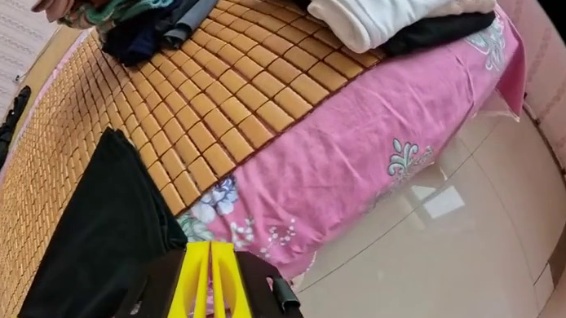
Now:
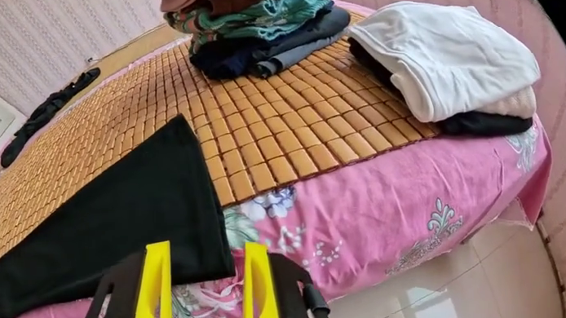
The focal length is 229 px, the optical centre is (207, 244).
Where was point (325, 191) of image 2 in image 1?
[265, 171]
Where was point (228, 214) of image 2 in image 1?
[183, 221]
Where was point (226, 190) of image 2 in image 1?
[174, 197]
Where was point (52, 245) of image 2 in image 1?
[58, 287]
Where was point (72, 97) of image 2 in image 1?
[15, 125]
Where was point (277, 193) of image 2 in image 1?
[220, 187]
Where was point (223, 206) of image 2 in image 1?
[175, 215]
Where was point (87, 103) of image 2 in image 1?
[31, 129]
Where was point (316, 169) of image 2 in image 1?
[251, 148]
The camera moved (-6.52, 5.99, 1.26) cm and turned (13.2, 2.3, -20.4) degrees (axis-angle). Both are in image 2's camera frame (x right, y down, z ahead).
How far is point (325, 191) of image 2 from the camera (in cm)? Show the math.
Match in image 1: (265, 171)
Lens distortion: too large to triangulate
Depth by eye ≈ 23.1 cm
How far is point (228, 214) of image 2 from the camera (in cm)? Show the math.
Match in image 1: (183, 221)
Lens distortion: small
With the camera's turn undone = (183, 221) rotated by (-13.2, -2.3, 20.4) degrees = (174, 264)
Parallax in x = 174 - 228 = -54 px
Pixels from centre = 174 - 207 = -33 px
Depth = (focal length · move right - pixels from centre · move ahead) / parallax = (229 · (-6.52) - (-33) · 1.26) / (-54) = (-1493.08 - (-41.58)) / (-54) = -1451.5 / (-54) = 26.9 cm
